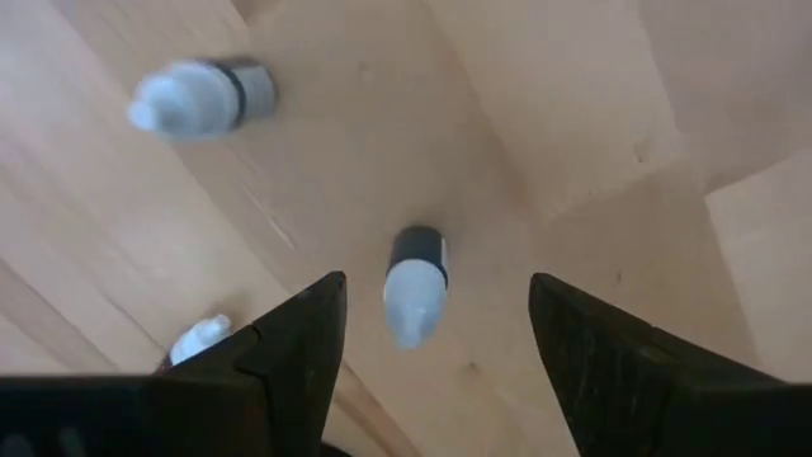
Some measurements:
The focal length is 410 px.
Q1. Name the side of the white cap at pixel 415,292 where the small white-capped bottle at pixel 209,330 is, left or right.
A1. Left

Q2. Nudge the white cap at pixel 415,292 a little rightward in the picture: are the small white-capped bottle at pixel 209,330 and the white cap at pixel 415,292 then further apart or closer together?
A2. Further apart

